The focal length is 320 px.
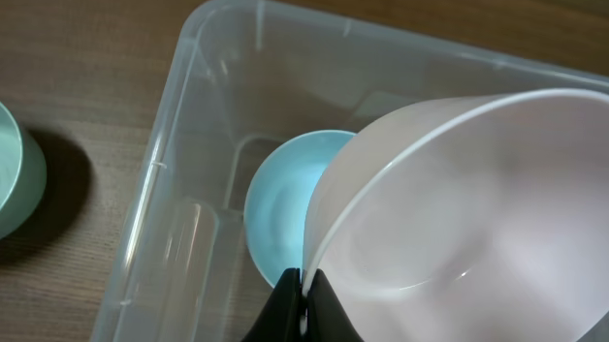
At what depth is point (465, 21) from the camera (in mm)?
335

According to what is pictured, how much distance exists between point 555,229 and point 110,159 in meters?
0.29

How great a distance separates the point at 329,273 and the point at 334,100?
0.12 metres

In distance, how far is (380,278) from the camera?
0.457 ft

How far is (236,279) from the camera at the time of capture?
240 millimetres

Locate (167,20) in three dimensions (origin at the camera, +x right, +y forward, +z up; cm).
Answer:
(-12.8, 29.3, 14.0)

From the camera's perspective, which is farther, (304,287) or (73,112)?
(73,112)

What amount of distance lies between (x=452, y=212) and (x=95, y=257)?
24.4 cm

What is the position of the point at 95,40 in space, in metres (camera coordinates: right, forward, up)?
(-0.186, 0.279, 0.117)

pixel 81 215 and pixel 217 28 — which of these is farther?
pixel 81 215

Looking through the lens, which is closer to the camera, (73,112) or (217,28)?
(217,28)

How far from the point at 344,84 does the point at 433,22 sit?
8.00 inches

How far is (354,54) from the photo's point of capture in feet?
0.55

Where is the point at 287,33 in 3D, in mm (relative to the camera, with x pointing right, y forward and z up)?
(-9, 161, 70)

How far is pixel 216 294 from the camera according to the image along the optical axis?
0.773 feet

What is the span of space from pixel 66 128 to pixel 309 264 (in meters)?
0.27

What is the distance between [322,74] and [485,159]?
104 millimetres

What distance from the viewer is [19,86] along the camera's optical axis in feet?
0.85

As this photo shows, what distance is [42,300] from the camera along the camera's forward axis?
0.22 m

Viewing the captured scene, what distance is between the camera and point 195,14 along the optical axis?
0.475ft

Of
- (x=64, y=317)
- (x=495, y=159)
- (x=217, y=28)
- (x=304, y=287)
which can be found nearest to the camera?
(x=304, y=287)

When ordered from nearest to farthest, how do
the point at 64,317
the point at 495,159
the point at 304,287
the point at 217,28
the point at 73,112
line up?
1. the point at 304,287
2. the point at 495,159
3. the point at 217,28
4. the point at 64,317
5. the point at 73,112

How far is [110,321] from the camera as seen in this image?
0.363 feet
